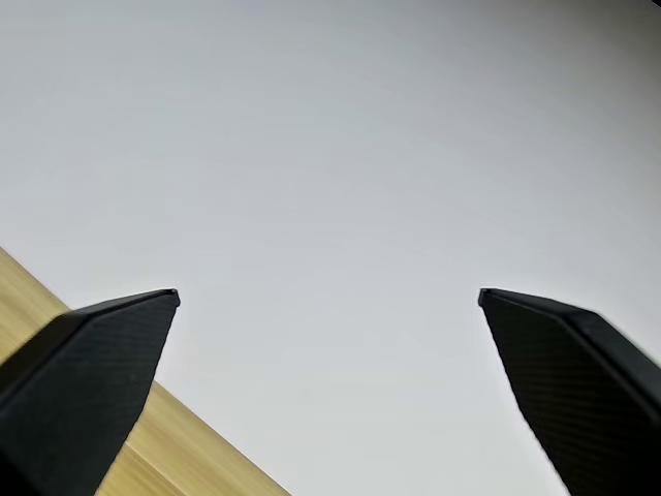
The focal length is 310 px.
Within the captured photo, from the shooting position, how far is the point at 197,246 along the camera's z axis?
2.310 feet

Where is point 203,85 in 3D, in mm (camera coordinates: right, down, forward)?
(-304, -439, 754)

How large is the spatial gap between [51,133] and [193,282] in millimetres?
521

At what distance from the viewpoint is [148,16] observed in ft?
2.56

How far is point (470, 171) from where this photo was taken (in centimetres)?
71.8

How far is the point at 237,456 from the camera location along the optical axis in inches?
25.16

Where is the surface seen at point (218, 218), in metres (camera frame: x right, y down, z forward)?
(-0.254, -0.113, 0.711)

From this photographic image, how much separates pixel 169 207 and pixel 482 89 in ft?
2.58

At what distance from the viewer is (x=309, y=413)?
649mm

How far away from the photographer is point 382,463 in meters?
0.64

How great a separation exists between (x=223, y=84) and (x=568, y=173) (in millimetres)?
829

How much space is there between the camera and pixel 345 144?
730mm

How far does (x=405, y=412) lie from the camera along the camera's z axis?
64.8cm

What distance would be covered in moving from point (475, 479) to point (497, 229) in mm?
518

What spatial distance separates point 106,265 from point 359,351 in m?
0.59

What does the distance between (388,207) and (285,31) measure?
1.671 ft

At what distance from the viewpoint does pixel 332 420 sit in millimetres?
648

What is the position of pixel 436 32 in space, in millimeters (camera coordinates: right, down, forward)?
(259, -576, 767)
